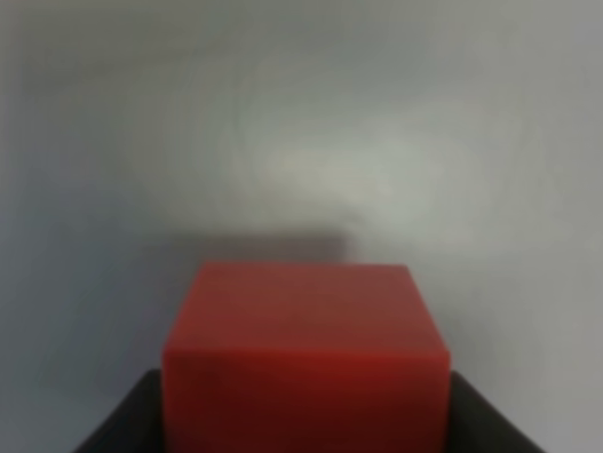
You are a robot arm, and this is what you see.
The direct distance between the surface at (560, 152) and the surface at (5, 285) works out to 137 mm.
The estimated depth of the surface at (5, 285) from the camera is 166 mm.
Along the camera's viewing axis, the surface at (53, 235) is 165 mm out.
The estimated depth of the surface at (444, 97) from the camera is 165 mm.
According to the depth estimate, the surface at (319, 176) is 167 mm from the camera.
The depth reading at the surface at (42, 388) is 172 mm.
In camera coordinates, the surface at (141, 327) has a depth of 171 mm.
